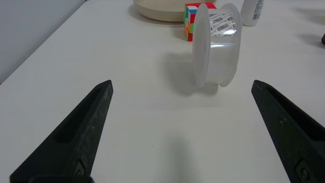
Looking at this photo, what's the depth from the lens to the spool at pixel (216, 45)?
Approximately 8.3 inches
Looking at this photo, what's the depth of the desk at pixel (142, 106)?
Approximately 9.9 inches
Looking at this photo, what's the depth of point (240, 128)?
Approximately 8.8 inches
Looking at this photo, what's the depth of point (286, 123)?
Approximately 3.4 inches
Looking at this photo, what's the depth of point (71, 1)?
Approximately 20.4 inches
